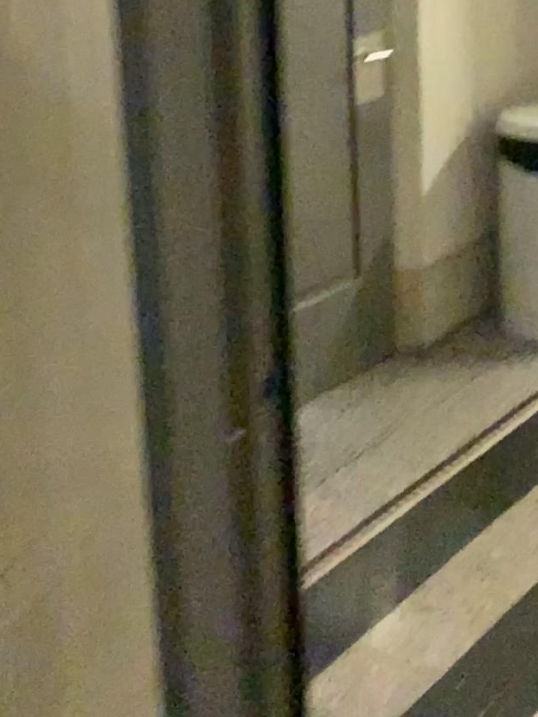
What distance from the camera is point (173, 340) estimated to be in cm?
120

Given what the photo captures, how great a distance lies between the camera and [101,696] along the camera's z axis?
212 cm

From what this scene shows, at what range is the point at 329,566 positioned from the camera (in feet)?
10.7

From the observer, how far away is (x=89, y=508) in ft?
6.58

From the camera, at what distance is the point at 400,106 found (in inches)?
165

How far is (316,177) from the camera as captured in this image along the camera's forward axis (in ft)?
13.3

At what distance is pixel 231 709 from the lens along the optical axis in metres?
1.37

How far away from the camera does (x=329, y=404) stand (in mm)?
4227

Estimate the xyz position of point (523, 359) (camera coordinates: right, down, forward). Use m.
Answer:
(0.82, 0.00, 4.51)

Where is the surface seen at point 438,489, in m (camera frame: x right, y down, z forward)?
(0.43, 0.33, 3.63)

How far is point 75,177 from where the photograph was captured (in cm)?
177

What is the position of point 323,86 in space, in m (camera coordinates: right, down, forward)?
(0.16, -0.79, 3.99)
